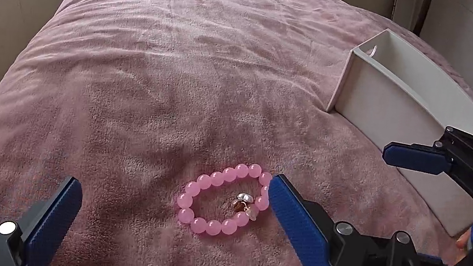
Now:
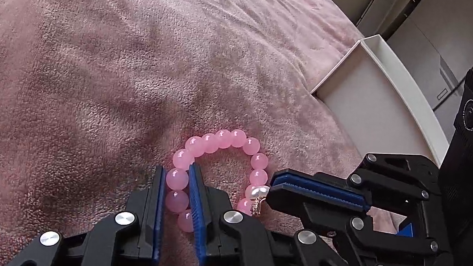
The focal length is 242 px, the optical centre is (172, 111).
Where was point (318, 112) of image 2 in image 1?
[329, 127]
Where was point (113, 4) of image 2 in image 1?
[140, 81]
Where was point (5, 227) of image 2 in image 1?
[78, 231]
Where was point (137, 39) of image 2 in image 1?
[159, 106]
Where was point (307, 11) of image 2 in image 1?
[324, 26]
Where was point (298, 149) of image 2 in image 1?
[303, 164]
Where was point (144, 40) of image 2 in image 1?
[165, 105]
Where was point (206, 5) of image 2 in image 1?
[217, 60]
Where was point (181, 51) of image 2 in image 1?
[194, 108]
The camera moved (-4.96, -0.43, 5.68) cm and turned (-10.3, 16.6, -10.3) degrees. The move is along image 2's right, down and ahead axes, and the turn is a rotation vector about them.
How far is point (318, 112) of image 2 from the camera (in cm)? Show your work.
Match in image 1: (329, 127)
Lens distortion: too large to triangulate
Estimated depth ≈ 22.4 cm
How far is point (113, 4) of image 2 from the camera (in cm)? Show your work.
Match in image 1: (140, 81)
Lens distortion: too large to triangulate
Estimated depth ≈ 17.4 cm
